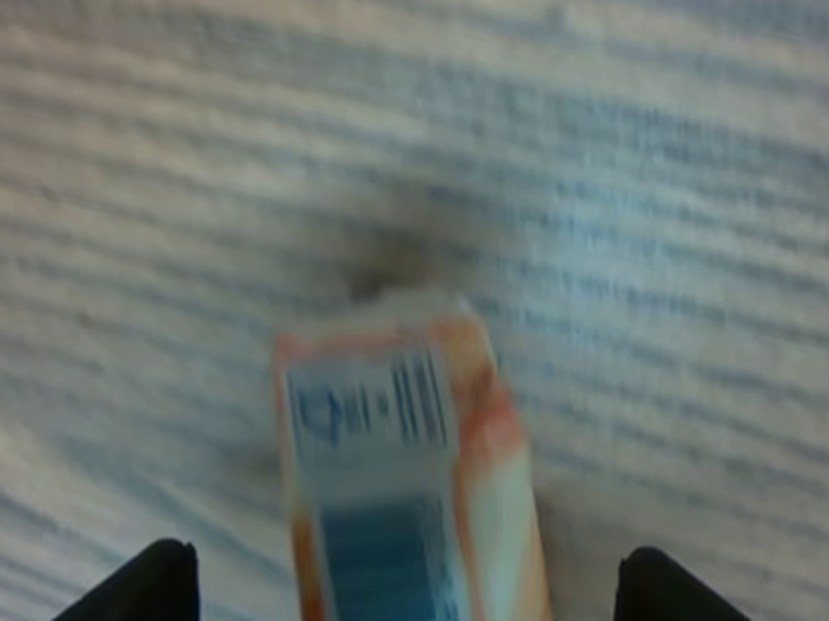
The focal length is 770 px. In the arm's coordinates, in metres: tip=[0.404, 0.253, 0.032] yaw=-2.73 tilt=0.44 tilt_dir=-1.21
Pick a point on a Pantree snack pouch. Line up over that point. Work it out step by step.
Pantree snack pouch: at (403, 437)
Spot straight below the gripper: (413, 584)
Error right in the image ≈ -0.002 m
Error up in the image ≈ 0.021 m
Image right, in the arm's axes = (cos(yaw), sin(yaw)) = (cos(-2.73), sin(-2.73)) = (-0.916, -0.400)
Image up, in the arm's axes = (-sin(yaw), cos(yaw)) = (0.400, -0.916)
Move = error right · image right + error up · image up = -0.002 · (-0.916, -0.400) + 0.021 · (0.400, -0.916) = (0.010, -0.018) m
Target = tip + move = (0.404, 0.253) + (0.010, -0.018) = (0.414, 0.235) m
Length of the move = √(0.010² + (-0.018)²) = 0.021 m
Lined up already (within 0.02 m)? 0.021 ≥ 0.02, so no
